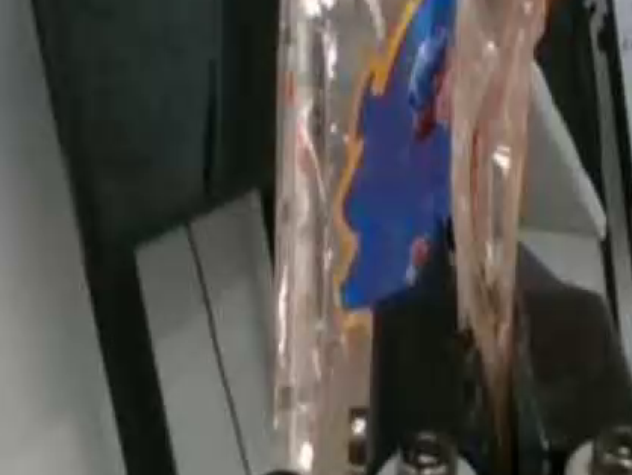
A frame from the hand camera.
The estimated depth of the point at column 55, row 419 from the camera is 84.4 centimetres.
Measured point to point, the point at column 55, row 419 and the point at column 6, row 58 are 29.2 centimetres apart.
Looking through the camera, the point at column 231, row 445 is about 112.1 centimetres away.
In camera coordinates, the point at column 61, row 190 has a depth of 87.7 centimetres.
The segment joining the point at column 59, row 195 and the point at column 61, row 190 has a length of 0.6 centimetres.
